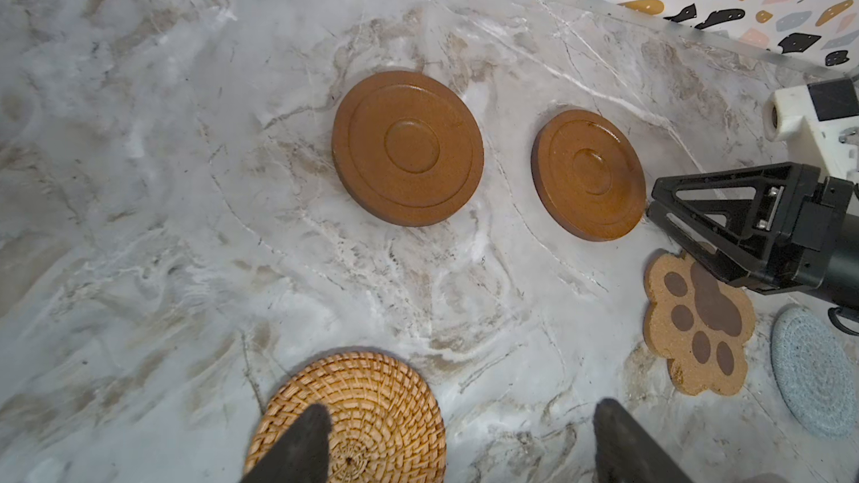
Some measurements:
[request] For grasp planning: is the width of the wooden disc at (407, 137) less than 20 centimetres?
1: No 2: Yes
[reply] 2
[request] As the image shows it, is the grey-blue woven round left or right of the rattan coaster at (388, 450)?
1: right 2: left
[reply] 1
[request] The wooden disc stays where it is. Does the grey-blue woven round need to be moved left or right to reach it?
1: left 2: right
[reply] 1
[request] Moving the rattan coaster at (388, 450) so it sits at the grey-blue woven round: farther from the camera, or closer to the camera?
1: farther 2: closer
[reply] 1
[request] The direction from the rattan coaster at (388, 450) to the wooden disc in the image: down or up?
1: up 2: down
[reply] 1
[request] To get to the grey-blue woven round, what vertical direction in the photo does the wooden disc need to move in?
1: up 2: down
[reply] 2
